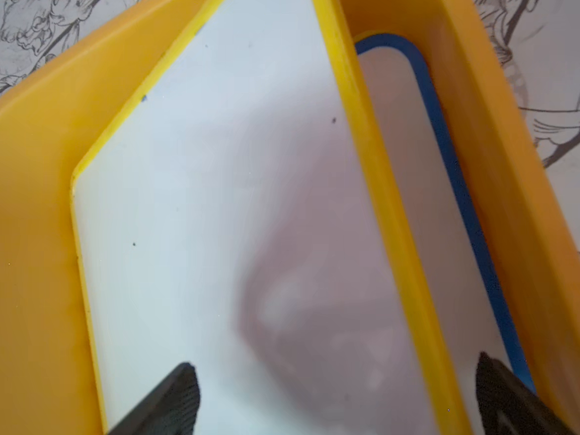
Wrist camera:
The gap between the jaw tips and the blue-framed whiteboard at (404,149) is about nine centimetres.
